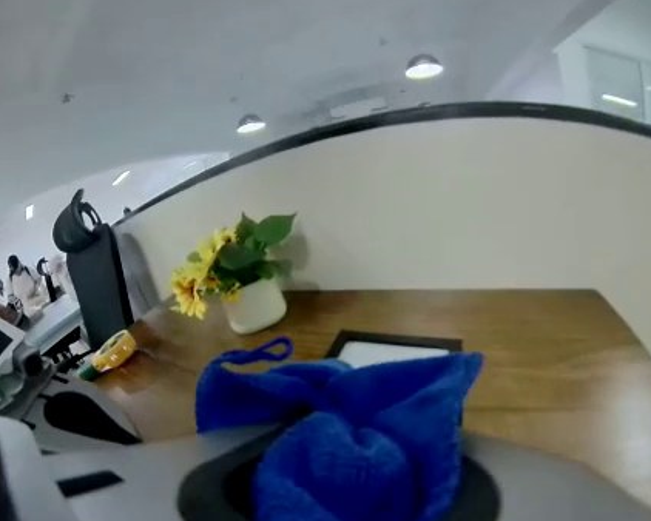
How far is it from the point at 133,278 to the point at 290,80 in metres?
4.596

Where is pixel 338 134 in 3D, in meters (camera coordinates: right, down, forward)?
(0.018, -0.195, 0.343)

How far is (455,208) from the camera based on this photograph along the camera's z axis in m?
0.312

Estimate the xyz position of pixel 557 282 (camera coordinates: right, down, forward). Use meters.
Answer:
(0.375, 0.024, 0.273)

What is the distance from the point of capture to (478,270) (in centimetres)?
32.5

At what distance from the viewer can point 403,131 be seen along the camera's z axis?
305 mm

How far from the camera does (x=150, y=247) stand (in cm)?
64.8

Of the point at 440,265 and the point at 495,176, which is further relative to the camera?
the point at 440,265

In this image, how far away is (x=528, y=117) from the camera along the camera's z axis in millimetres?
228

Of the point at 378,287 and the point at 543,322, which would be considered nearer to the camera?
the point at 543,322

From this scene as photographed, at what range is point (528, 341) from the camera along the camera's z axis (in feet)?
0.685

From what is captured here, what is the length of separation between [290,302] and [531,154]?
1.508 ft

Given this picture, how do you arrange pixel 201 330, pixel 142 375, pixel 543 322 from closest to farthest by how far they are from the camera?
pixel 543 322 → pixel 142 375 → pixel 201 330

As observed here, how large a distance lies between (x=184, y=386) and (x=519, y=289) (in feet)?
1.770

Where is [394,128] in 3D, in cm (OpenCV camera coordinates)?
(9.5, -19.3, 30.9)

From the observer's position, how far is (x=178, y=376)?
0.301 m

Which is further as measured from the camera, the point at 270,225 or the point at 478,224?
the point at 270,225

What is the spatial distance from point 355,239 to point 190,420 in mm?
354

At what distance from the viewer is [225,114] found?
13.675 feet

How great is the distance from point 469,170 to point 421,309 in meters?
0.215

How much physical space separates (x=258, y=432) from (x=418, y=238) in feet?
1.120

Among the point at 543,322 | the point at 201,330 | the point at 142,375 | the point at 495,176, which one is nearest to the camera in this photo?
the point at 543,322

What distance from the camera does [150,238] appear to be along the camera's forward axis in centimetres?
63.0
